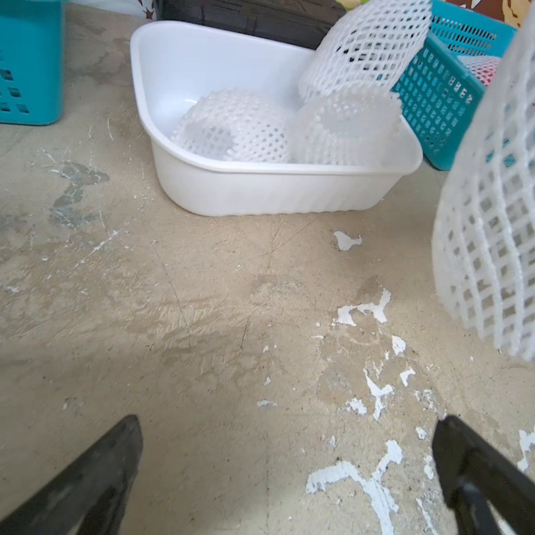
(1) which way sideways does the white tray at pixel (190, 60) need to go in the picture to line up with the gripper?
A. right
B. left
Solution: A.
(2) Moving 14 cm along the pointing direction, do the gripper's fingertips overshoot the white tray at pixel (190, 60)?
A. Yes
B. No
Solution: B.
